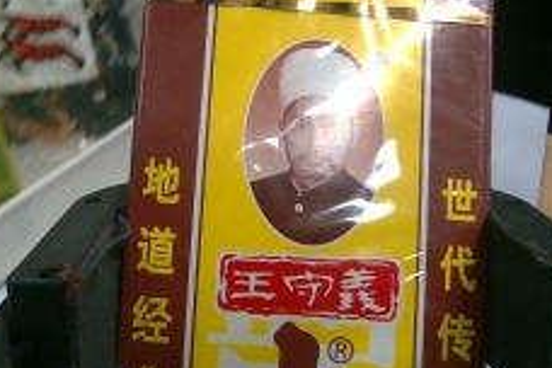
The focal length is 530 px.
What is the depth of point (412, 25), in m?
0.079
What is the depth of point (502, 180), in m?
0.365
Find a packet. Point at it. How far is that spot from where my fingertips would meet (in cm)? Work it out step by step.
Where the fingertips would meet: at (294, 236), depth: about 11.2 cm
Packet: at (296, 267), depth: about 7.4 cm
Forward = object depth - fingertip depth = 7.4 - 11.2 = -3.8 cm
Right of the fingertips: about -0.3 cm
Down from the fingertips: about 0.2 cm
Total distance = sqrt(forward^2 + right^2 + down^2) = sqrt((-3.8)^2 + (-0.3)^2 + 0.2^2) = 3.8 cm
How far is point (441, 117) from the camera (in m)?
0.077
